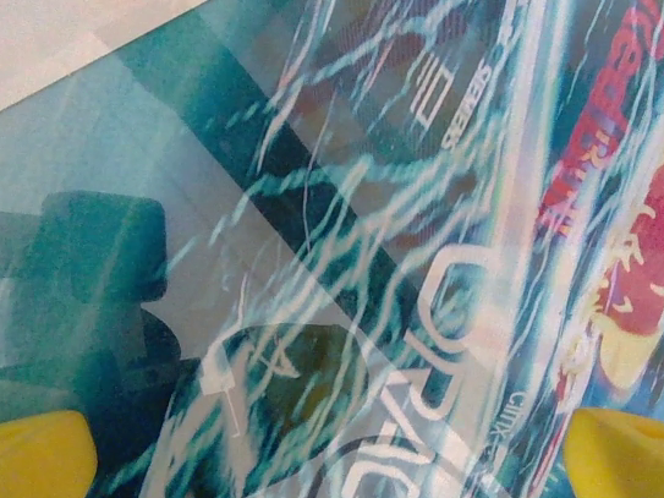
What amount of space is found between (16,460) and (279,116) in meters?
0.08

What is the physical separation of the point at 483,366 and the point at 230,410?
7.3 centimetres

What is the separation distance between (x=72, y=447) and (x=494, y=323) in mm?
109

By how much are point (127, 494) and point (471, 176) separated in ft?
0.37

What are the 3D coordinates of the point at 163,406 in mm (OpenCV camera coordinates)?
(-35, 32, 97)

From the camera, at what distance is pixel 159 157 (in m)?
0.10

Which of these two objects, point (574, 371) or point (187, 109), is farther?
point (574, 371)

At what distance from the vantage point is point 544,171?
0.15 metres

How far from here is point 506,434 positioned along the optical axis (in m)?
0.14

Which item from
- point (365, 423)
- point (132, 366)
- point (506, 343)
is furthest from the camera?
point (506, 343)

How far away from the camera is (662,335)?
173 mm

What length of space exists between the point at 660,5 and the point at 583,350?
12.7cm

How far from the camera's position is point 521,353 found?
0.14 meters

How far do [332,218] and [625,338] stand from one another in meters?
0.12

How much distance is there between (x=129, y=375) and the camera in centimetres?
9.4

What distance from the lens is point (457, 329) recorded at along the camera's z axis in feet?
0.43

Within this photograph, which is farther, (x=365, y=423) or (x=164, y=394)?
(x=365, y=423)

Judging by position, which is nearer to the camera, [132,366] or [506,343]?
[132,366]

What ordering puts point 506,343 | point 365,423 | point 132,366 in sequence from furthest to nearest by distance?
point 506,343, point 365,423, point 132,366

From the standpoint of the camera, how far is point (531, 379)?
144 mm

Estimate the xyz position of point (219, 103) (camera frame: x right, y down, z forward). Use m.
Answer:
(-0.024, -0.031, 0.103)

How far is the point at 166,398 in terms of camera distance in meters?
0.10

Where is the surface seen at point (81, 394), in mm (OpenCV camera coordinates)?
(-48, 28, 90)
